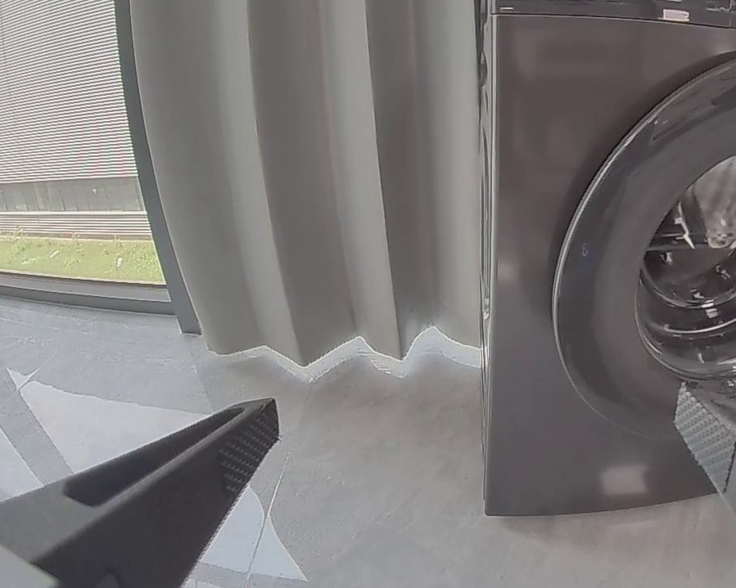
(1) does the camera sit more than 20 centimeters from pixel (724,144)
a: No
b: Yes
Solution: b
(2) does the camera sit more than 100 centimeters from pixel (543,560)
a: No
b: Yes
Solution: a
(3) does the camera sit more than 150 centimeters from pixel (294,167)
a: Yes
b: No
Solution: b
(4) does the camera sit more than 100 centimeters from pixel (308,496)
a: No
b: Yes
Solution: a
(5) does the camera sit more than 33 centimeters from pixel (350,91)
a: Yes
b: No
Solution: a
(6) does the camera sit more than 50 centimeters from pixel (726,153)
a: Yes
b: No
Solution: b
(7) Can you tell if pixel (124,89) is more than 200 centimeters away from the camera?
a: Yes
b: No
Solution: b
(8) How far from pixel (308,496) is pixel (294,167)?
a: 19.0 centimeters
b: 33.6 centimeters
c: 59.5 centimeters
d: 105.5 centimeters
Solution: c
